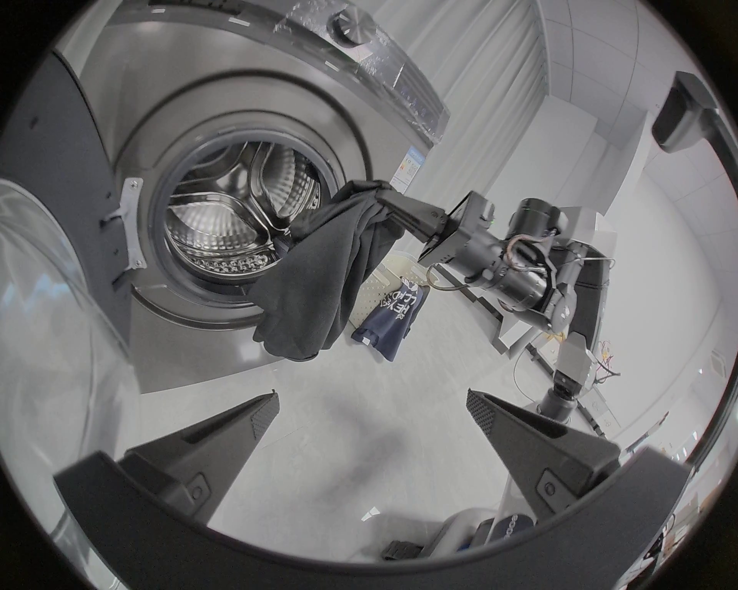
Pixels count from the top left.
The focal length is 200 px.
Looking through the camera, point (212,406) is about 402 mm away.
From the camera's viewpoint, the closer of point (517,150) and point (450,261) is point (450,261).
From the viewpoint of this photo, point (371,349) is 890 mm away.
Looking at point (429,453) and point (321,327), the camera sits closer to point (321,327).
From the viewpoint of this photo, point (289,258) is 190 mm away.
